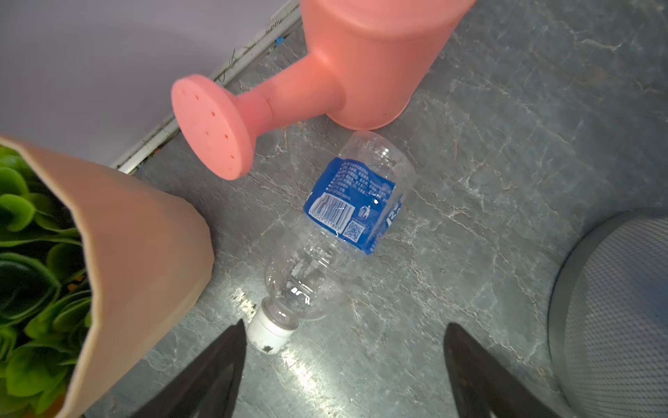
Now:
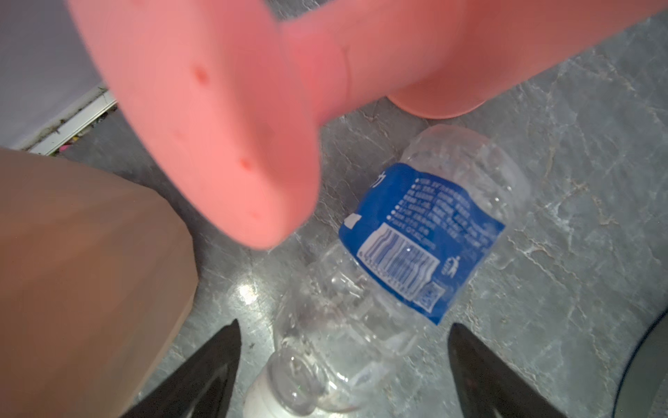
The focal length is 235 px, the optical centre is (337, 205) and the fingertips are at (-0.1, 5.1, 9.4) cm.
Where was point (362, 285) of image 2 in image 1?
[314, 233]
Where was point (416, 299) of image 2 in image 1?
[344, 233]
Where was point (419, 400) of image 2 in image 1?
[385, 341]
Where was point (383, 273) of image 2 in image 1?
[321, 218]
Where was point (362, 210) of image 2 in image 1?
[314, 189]
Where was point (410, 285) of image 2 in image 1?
[337, 222]
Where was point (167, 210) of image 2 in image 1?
[192, 209]
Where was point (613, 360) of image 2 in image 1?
[538, 295]
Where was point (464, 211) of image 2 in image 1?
[364, 175]
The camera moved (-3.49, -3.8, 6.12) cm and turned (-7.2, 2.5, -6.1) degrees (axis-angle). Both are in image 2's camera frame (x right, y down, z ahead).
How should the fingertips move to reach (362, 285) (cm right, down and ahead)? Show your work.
In image 1: (314, 233)
Lens distortion: small
Without the rotation = (314, 233) rotated by (7.2, -2.5, 6.1) degrees = (303, 200)
Shift in y = 200 - 285 = -85 px
Pixels from centre = 200 - 205 = -5 px
Depth = (focal length · move down - pixels from centre · move ahead) / shift = (235 · (-3.8) - (-5) · 6.12) / (-85) = (-893 - (-30.6)) / (-85) = -862.4 / (-85) = 10.1 cm
Right of the camera ≈ 1.0 cm
Down from the camera ≈ 3.2 cm
From the fingertips = (right, down, depth) - fingertips = (1.0, 3.2, 10.1) - (-0.1, 5.1, 9.4) = (1.1, -1.9, 0.7) cm
Between the fingers? maybe
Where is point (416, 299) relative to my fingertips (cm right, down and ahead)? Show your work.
In image 1: (344, 233)
Lens distortion: small
Without the rotation = (344, 233) rotated by (7.2, -2.5, 6.1) degrees = (332, 203)
Shift in y = 203 - 299 = -96 px
Pixels from centre = 203 - 205 = -2 px
Depth = (focal length · move down - pixels from centre · move ahead) / shift = (235 · (-3.8) - (-2) · 6.12) / (-96) = (-893 - (-12.24)) / (-96) = -880.76 / (-96) = 9.2 cm
Right of the camera ≈ 3.1 cm
Down from the camera ≈ 3.4 cm
From the fingertips = (right, down, depth) - fingertips = (3.1, 3.4, 9.2) - (-0.1, 5.1, 9.4) = (3.2, -1.7, -0.2) cm
Between the fingers? maybe
